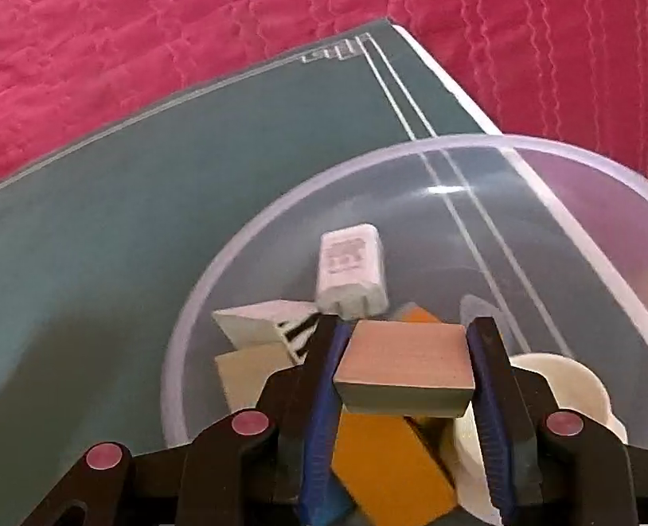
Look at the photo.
measured distance the surface at <122, 297> to the surface at <406, 253>:
7.5 inches
camera depth of the surface at <626, 91>:
26.5 inches
larger camera distance the surface at <526, 1> or the surface at <122, 297>:
the surface at <526, 1>
the surface at <524, 204> → the surface at <626, 91> length:
25.1 inches
